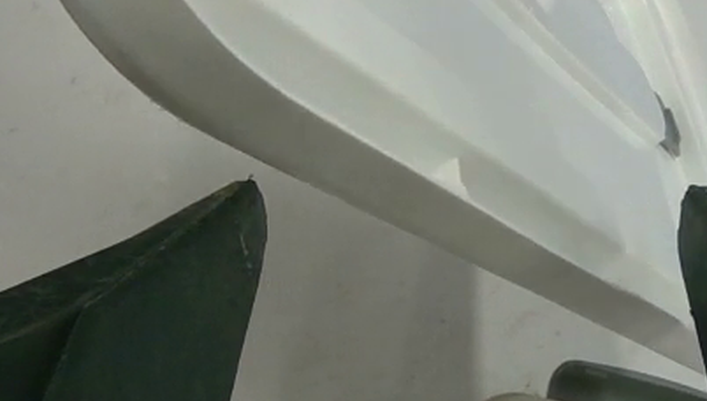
> For this image, determine the depth of the spot at pixel [648, 6]. Measure in cm. Digits only.
31.2
> How far away does the spot at pixel [29, 187] sit from the point where this was shot in cm? Digits only.
42.2
> Is the spot at pixel [4, 252] more distant from the camera than 80 cm? True or false?
False.
> So how far away from us is the spot at pixel [150, 72] in this picture in cm? Digits only.
11.2
> From where the camera sits, does the spot at pixel [442, 97] lie nearer than the spot at pixel [278, 208]? True or false?
True.
